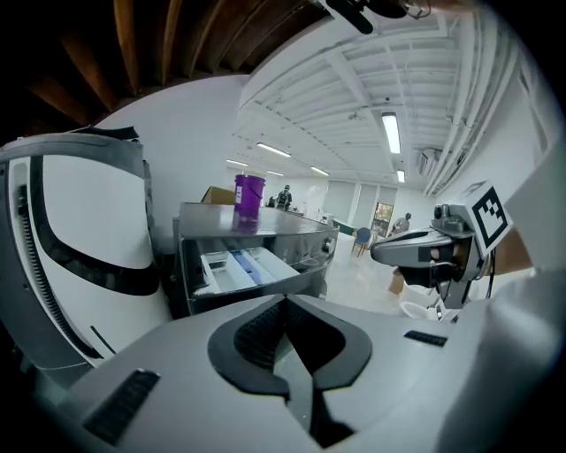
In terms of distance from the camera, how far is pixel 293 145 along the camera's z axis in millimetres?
3662

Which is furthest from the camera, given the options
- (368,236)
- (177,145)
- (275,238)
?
(368,236)

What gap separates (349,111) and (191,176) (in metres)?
2.450

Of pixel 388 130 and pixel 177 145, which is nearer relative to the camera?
pixel 177 145

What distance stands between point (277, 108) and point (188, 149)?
190.6 cm

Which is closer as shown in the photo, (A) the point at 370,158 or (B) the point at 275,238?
(B) the point at 275,238

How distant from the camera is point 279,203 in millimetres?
4716

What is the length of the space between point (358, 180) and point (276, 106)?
456.2 cm

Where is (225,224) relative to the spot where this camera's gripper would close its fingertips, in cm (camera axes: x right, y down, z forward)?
(-16.1, -6.2, 23.1)

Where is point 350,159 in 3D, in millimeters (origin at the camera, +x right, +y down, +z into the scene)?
(2194, -2207, 3782)

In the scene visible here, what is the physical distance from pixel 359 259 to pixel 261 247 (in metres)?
3.830

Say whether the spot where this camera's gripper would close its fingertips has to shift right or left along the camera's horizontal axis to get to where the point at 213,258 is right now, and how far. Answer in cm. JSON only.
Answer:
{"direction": "left", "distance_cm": 14.6}

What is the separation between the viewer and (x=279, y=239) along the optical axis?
1.118ft

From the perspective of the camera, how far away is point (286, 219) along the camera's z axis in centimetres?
58.1

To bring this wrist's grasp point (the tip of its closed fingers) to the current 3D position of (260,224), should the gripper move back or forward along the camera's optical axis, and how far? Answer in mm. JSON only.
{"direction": "forward", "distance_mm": 303}

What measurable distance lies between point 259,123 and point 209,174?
2171mm

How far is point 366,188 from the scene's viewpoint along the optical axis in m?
4.919

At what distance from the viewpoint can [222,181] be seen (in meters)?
1.566

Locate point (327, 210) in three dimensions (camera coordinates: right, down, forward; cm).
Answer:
(199.5, -77.8, 576.0)

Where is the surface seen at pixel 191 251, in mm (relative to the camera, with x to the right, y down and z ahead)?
(-171, 45, 218)

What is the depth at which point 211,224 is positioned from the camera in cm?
32.0

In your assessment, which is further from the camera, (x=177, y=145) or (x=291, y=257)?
(x=177, y=145)

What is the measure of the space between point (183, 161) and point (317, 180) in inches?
217.79

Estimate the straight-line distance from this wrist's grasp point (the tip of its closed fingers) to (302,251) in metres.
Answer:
0.310

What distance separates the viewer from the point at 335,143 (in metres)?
3.050

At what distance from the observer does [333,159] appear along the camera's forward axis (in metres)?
4.078

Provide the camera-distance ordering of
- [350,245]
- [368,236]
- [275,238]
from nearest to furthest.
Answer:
[275,238], [350,245], [368,236]
